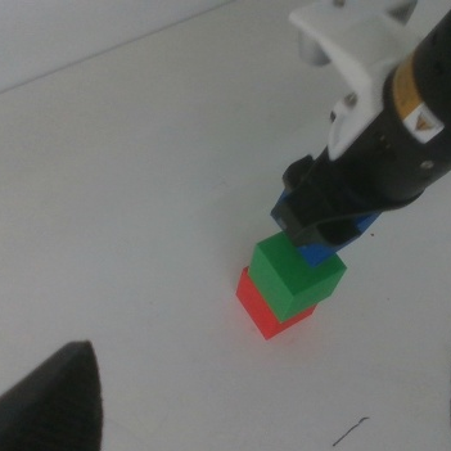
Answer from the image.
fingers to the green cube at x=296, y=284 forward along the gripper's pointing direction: 278 mm
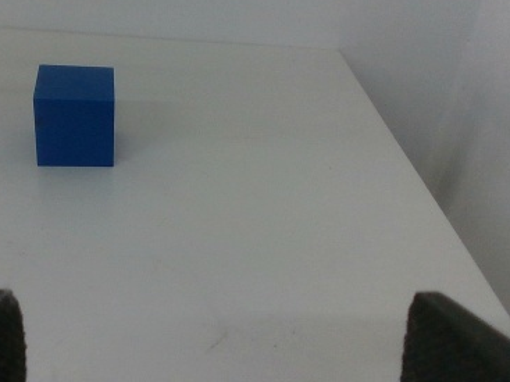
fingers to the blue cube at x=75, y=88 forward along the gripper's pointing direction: 312 mm
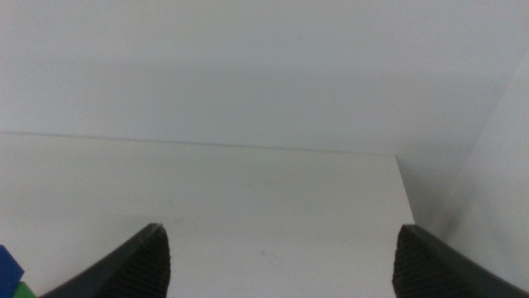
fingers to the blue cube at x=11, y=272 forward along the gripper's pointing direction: 209 mm
